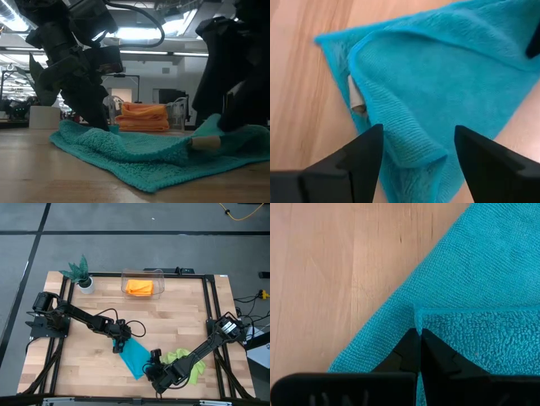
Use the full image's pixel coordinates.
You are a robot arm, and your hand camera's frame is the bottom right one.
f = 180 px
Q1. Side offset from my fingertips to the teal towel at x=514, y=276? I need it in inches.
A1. That's 2.6 in to the right.

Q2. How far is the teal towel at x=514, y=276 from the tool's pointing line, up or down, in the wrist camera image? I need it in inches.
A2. Roughly 1.2 in up.

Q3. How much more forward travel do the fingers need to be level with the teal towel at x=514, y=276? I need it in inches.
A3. Estimated 1.1 in.

